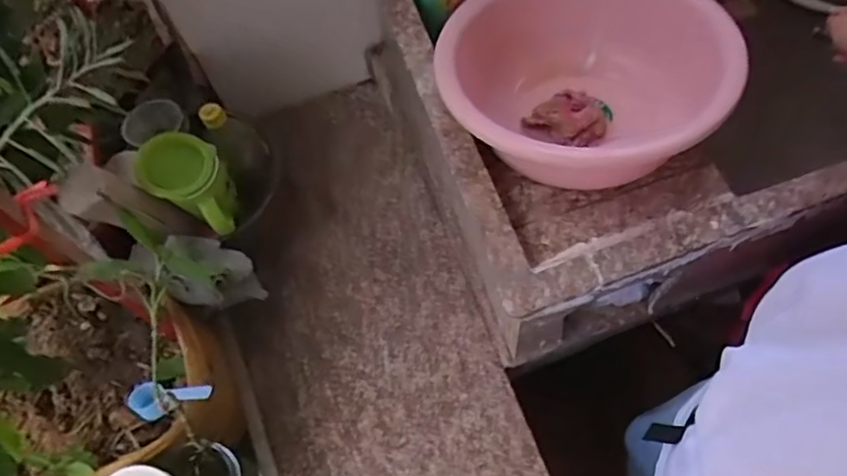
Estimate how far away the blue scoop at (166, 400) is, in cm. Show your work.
Endpoints: (137, 416), (209, 385)
Real span: about 8.8 cm
Span in the image = sqrt((209 - 137)^2 + (416 - 385)^2) = 78 px
Focal length: about 610 px
Distance = focal length * real span / span in the image = 610 * 8.8 / 78 = 68.8 cm
